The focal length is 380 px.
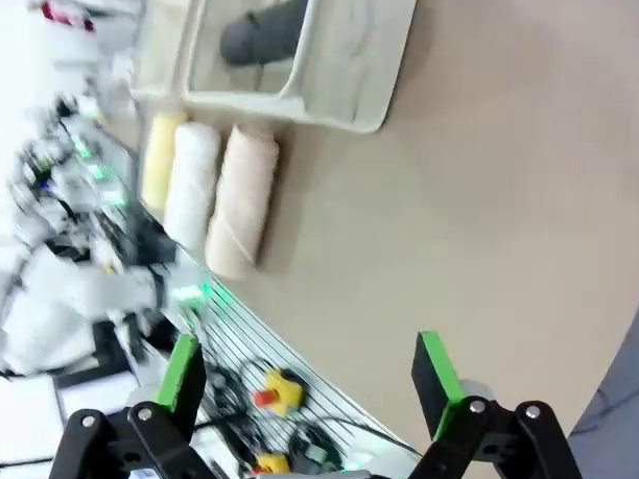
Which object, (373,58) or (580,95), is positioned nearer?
(580,95)

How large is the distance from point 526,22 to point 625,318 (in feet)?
0.86

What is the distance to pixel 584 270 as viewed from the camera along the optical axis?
0.25 metres

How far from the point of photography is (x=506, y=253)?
29.9 cm

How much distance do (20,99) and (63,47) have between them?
0.84 metres

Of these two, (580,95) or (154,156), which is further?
(154,156)

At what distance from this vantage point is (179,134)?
626 mm

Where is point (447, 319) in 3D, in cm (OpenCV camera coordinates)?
(12.3, 7.6, 34.3)

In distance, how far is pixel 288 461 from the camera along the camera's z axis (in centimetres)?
77.6

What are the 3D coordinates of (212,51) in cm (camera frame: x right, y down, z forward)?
(-15.6, -27.7, 49.5)

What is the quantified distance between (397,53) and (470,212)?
0.595ft

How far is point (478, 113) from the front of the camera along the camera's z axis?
31.0cm

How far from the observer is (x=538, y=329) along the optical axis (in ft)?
0.91

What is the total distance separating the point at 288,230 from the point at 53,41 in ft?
16.23

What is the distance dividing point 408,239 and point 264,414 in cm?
68.8

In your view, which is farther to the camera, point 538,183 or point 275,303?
point 275,303

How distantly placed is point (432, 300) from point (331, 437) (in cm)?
47.0

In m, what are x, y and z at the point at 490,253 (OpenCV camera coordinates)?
(0.150, 0.011, 0.311)

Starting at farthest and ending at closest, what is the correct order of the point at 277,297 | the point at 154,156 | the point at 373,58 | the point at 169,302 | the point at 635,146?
the point at 169,302 > the point at 154,156 > the point at 277,297 > the point at 373,58 > the point at 635,146

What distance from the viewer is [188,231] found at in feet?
2.21

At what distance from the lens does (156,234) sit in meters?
2.33

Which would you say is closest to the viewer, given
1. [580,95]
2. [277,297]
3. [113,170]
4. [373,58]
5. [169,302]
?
[580,95]

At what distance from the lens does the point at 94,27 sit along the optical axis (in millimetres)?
3649
